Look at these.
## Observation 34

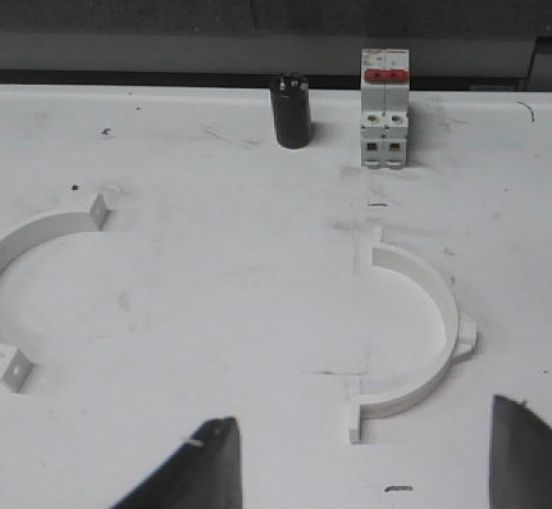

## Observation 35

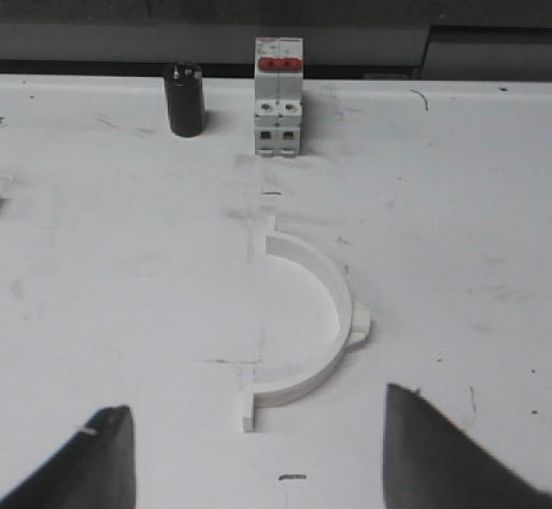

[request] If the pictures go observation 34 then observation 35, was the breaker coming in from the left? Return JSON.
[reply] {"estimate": "no"}
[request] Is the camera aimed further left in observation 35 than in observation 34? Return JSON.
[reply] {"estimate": "no"}
